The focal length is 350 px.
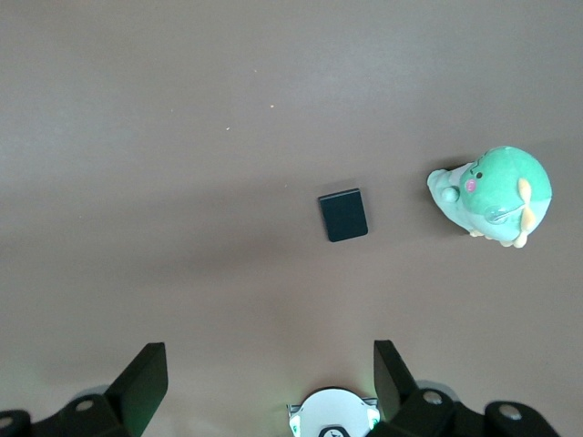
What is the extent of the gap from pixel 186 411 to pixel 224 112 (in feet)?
2.076

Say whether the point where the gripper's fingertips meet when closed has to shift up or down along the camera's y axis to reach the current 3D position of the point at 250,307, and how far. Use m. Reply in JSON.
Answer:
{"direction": "down", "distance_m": 0.109}

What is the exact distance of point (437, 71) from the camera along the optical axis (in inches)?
21.86

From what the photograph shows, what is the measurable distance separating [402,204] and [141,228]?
0.473 m

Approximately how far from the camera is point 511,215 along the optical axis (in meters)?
0.433

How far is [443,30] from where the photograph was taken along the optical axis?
539 mm

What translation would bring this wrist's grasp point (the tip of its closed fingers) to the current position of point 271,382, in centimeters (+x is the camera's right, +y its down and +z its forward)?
(-3.4, 27.8, 56.4)

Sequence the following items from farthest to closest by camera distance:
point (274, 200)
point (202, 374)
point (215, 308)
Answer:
point (202, 374)
point (215, 308)
point (274, 200)

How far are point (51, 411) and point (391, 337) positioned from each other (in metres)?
0.758

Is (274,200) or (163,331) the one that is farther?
(163,331)

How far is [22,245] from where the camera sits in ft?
2.190

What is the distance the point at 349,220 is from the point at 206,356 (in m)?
0.404

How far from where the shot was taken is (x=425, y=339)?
685 millimetres

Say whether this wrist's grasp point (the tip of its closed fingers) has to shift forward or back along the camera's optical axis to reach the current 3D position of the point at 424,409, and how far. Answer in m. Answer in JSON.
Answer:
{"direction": "back", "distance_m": 0.065}

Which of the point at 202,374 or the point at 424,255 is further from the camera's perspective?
the point at 202,374

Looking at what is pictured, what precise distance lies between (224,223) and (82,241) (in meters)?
0.276

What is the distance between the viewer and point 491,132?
1.889 feet

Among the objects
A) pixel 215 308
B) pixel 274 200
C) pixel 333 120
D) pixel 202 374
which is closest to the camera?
pixel 333 120

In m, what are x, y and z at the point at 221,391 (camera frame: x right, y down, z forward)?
(-0.152, 0.361, 0.740)

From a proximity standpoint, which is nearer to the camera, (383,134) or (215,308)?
(383,134)

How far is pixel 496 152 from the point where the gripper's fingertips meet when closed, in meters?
0.415

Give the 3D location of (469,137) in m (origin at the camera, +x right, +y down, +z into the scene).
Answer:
(0.291, -0.137, 0.580)

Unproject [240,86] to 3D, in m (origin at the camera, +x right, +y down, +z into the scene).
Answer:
(-0.086, -0.217, 0.574)

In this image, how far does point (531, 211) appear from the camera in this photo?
425 millimetres

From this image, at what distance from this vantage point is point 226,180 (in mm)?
618

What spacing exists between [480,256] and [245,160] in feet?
1.490

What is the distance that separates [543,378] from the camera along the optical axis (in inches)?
27.47
